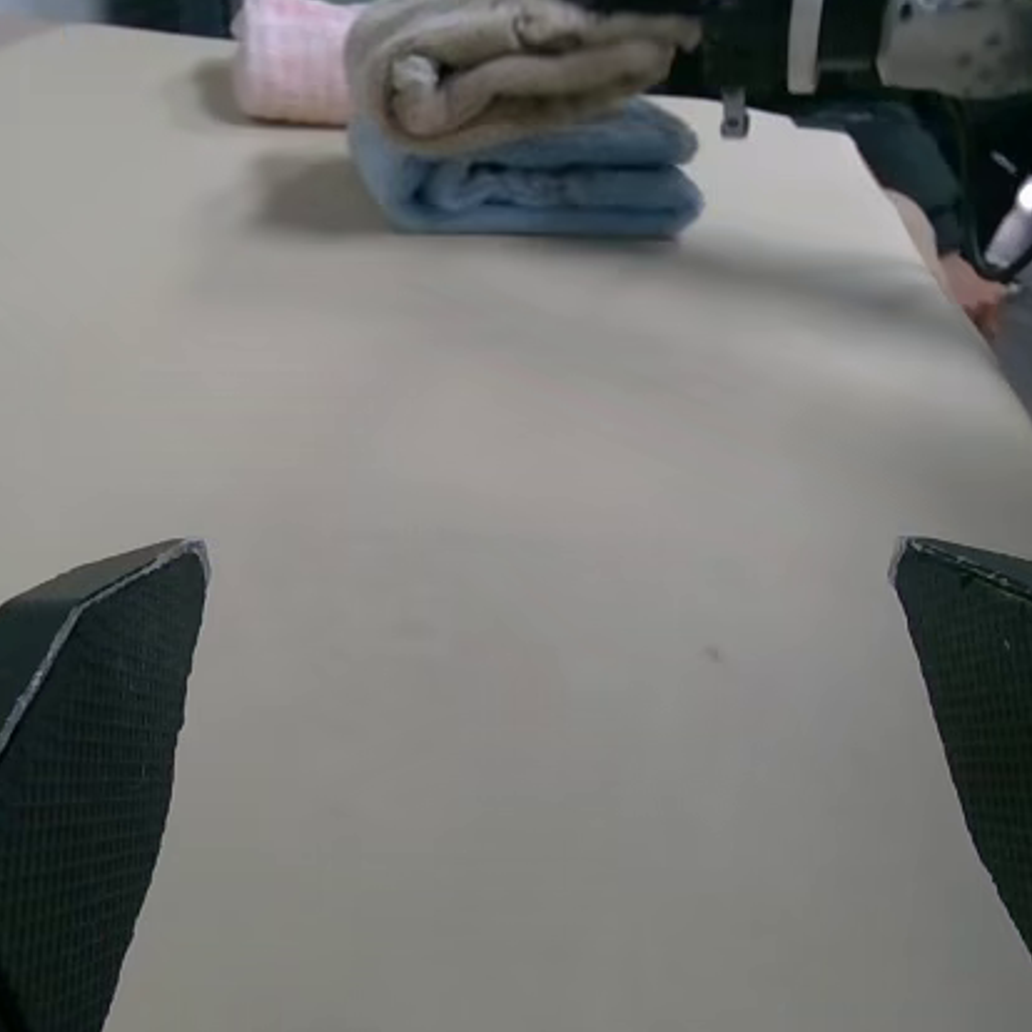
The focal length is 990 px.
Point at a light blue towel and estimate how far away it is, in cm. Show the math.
Position in the image: (604, 178)
Opposite edges: (360, 169), (679, 169)
Apparent size = 679 - 360 = 319 px
Actual size: about 15.0 cm
Distance = focal length * actual size / apparent size = 990 * 15.0 / 319 = 46.6 cm
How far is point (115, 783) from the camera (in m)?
0.079
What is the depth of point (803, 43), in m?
0.385
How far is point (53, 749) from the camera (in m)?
0.069
